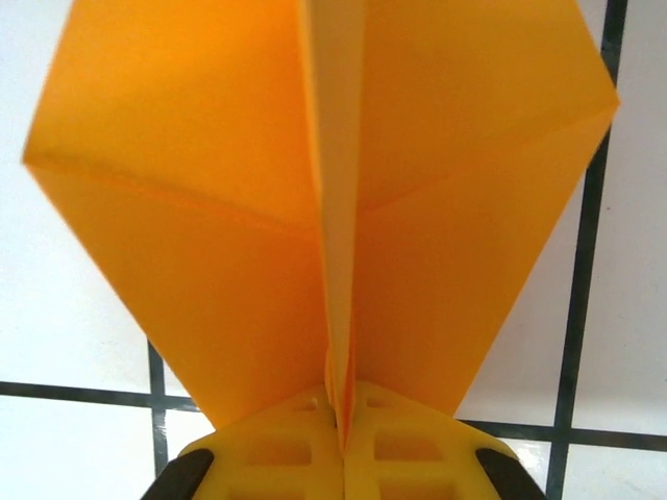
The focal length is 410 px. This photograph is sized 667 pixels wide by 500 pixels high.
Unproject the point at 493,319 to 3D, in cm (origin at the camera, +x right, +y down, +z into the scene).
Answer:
(3.3, 1.4, 8.6)

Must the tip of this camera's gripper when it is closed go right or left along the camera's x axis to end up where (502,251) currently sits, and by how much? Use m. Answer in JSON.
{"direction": "right", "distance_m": 0.030}

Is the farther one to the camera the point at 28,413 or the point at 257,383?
the point at 28,413

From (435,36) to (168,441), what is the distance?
11.2cm

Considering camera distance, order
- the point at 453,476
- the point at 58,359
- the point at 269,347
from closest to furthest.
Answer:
1. the point at 453,476
2. the point at 269,347
3. the point at 58,359

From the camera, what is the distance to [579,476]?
9.7cm

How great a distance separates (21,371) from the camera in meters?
0.109

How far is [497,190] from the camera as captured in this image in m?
0.073

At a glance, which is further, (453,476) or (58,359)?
(58,359)

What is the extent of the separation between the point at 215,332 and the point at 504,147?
2.44 inches

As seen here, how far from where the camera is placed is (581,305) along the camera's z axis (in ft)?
0.298

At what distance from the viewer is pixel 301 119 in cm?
6.8

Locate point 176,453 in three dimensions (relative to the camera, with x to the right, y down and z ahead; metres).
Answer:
(-0.041, 0.053, 0.108)

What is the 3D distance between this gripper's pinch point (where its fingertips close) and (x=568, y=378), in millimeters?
52

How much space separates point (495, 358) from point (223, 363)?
0.061 meters

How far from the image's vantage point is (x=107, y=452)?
110 millimetres

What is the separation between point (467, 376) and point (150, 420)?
0.266ft

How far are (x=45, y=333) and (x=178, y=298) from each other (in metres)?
0.059

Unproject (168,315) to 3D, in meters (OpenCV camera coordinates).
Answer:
(-0.030, 0.011, 0.075)

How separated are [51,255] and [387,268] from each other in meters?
0.085

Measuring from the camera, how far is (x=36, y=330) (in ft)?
0.349

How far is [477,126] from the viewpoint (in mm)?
71

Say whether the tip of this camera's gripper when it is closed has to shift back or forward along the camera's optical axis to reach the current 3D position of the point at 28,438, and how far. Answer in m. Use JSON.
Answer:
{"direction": "forward", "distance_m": 0.019}

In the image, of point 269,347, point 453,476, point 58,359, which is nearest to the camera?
point 453,476

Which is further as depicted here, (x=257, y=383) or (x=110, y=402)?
(x=110, y=402)

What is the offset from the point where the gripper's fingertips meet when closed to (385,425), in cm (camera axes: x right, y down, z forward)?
(0.7, -0.5, -2.2)

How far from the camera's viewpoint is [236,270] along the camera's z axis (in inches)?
2.82
